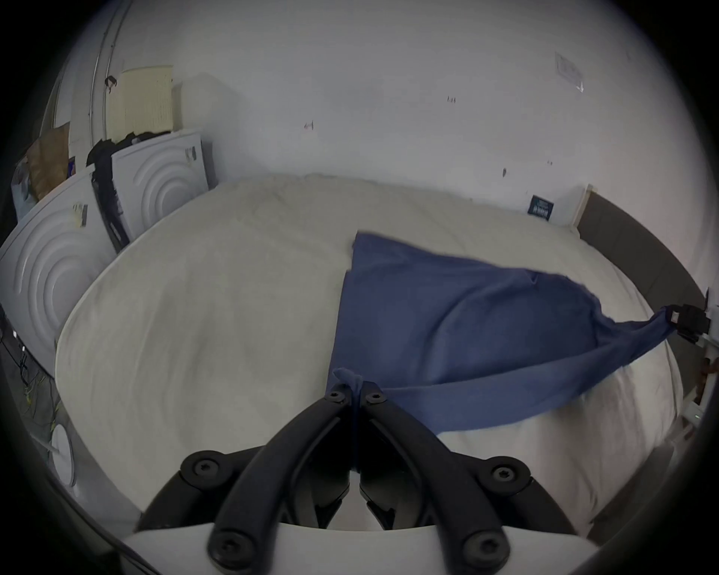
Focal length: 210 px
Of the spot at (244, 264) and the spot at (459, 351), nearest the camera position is the spot at (459, 351).
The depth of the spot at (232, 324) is 0.253 m.
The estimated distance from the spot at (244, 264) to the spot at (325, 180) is 0.627 m.
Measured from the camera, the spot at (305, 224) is 0.470 m away.
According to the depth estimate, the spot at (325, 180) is 0.815 m from the camera.
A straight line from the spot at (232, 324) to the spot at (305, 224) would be 0.296 m long.
